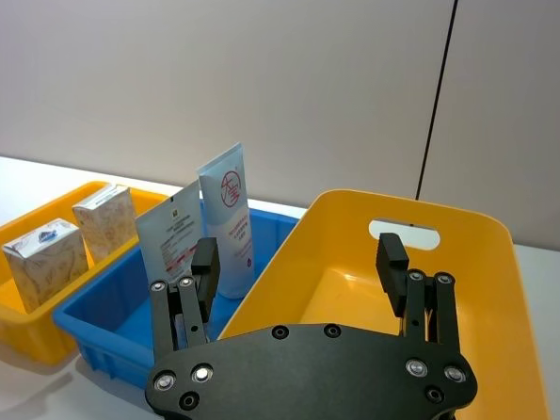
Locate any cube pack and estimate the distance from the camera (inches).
(46, 259), 14.1 inches

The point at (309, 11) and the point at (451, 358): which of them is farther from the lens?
point at (309, 11)

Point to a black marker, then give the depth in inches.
not in the image

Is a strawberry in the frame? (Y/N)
N

